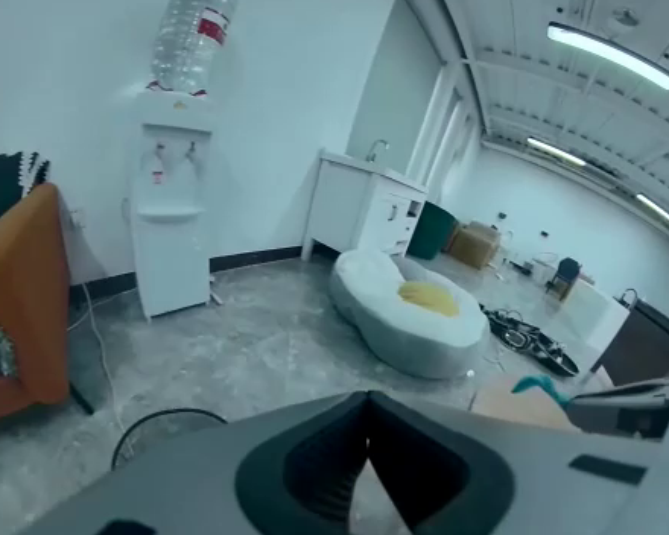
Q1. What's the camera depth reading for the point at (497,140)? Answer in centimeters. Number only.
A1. 420.6

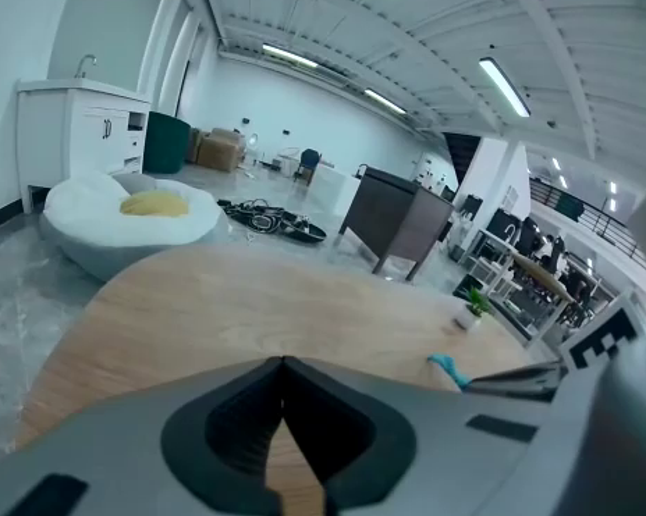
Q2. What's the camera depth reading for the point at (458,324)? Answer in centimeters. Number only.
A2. 46.0

